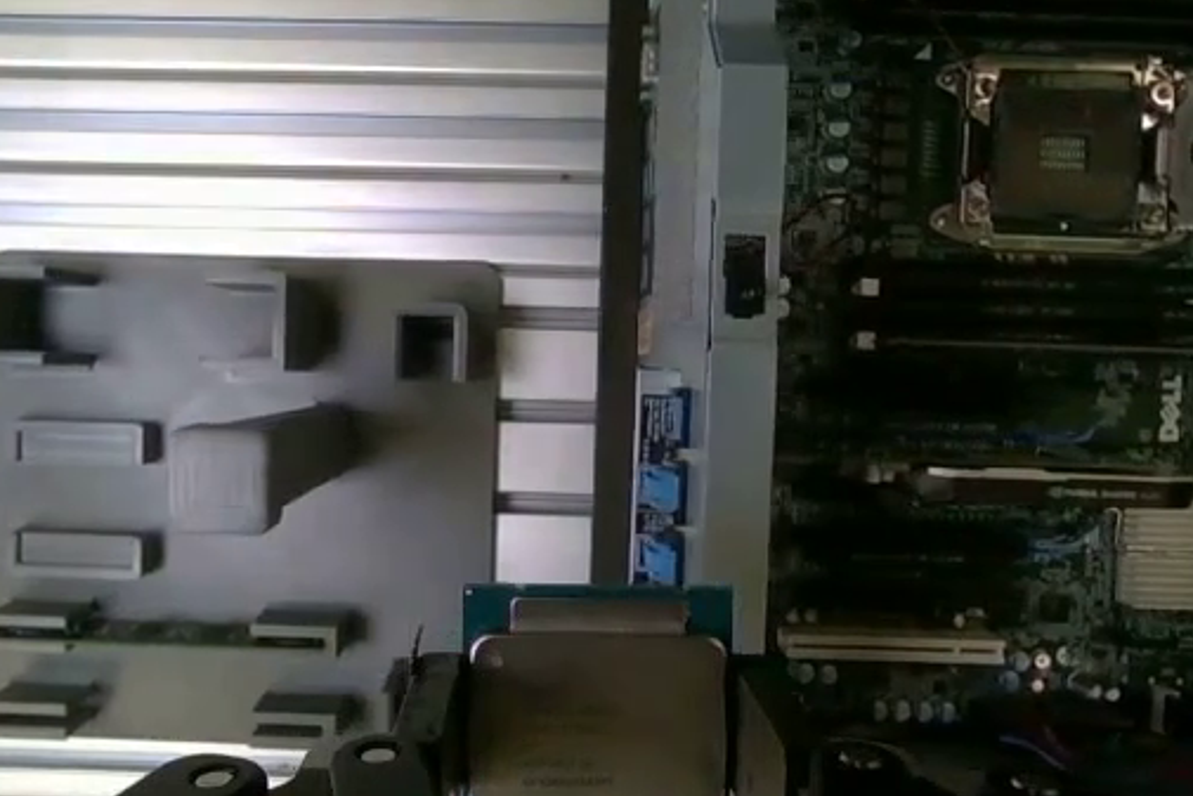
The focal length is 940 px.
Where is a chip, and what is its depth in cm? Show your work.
Location: (1066, 149)
Edge pixels: (1064, 230), (1069, 72)
Span in the image = √((1069 − 1064)² + (230 − 72)²) = 158 px
Real span ≈ 6.2 cm
Depth = focal length × real span / span in the image = 940 × 6.2 / 158 = 36.9 cm
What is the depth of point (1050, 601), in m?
0.38
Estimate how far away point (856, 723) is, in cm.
37.5
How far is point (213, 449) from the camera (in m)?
0.25
